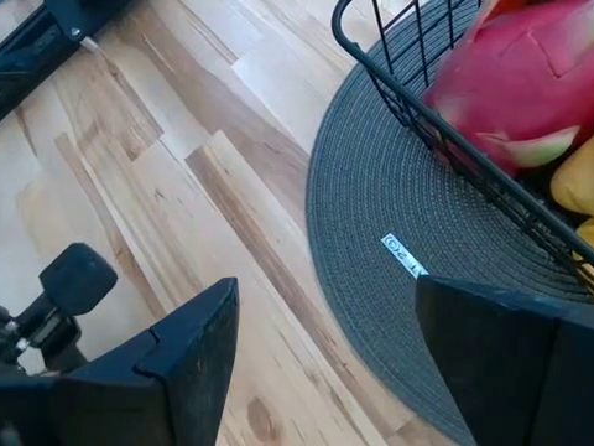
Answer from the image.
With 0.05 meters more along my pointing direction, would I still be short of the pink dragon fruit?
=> yes
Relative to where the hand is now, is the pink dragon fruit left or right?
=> right
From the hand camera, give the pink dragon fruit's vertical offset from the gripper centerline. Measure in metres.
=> up: 0.062 meters
